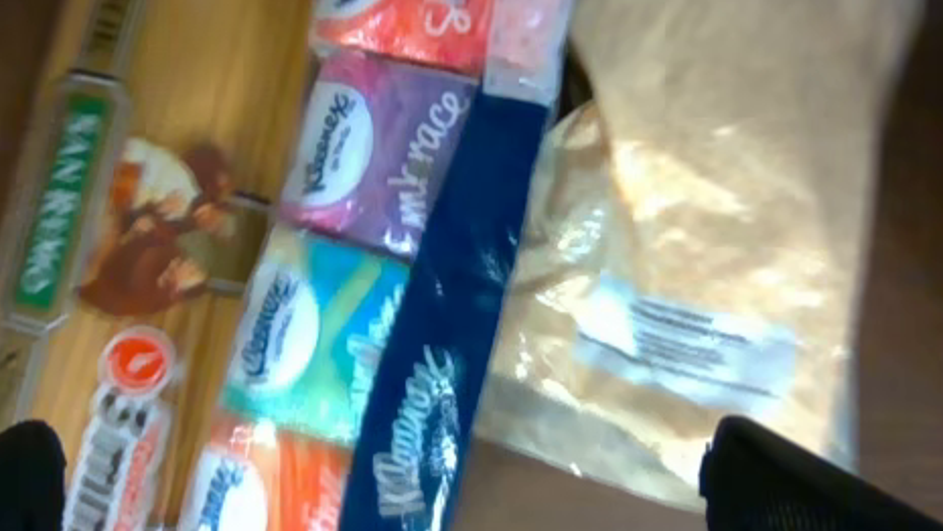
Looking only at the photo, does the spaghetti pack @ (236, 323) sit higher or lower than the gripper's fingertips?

higher

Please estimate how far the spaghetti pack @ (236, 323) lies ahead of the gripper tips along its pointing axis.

8.4cm

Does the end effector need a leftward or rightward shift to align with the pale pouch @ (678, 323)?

right

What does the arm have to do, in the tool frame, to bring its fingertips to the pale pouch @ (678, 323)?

9.6cm right, then 6.0cm down, then 12.1cm forward

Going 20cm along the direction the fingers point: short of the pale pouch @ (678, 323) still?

no

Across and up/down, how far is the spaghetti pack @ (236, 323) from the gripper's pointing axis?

4.8cm left, then 3.5cm down

